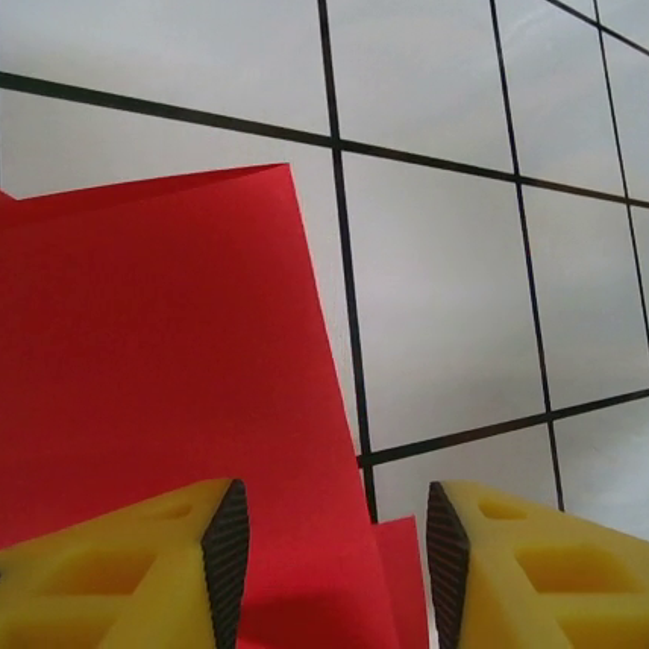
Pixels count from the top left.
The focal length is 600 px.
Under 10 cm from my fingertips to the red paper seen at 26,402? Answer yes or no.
yes
